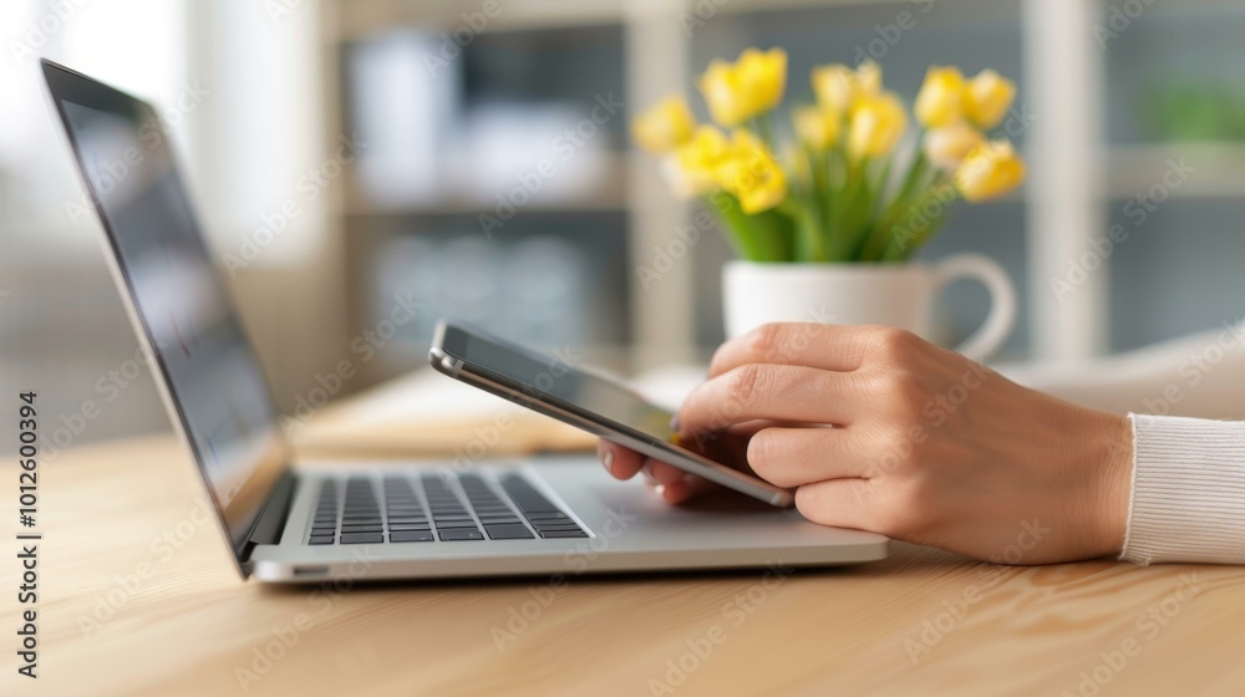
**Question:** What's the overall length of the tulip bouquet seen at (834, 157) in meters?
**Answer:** Maybe 0.208 metres.

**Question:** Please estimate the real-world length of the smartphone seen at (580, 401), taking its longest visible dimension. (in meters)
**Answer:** My estimate is 0.144 metres.

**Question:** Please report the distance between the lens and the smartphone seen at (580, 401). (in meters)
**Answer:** About 0.662 metres from the camera.

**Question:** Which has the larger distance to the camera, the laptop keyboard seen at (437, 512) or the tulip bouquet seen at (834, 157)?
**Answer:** The tulip bouquet, by depth.

